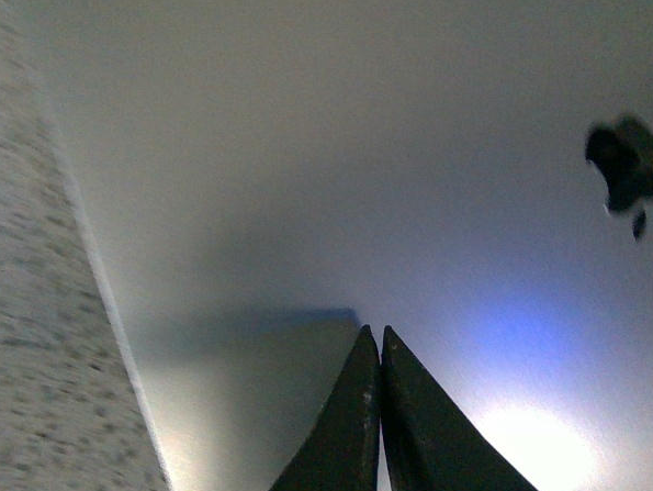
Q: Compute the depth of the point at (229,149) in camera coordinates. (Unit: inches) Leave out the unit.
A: 4.0
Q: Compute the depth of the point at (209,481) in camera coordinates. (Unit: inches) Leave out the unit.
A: 3.8
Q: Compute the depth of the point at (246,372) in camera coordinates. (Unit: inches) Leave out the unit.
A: 3.9
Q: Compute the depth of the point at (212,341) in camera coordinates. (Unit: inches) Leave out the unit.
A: 3.9
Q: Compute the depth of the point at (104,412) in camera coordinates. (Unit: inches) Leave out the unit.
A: 4.1
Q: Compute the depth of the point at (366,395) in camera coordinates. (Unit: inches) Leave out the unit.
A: 2.9
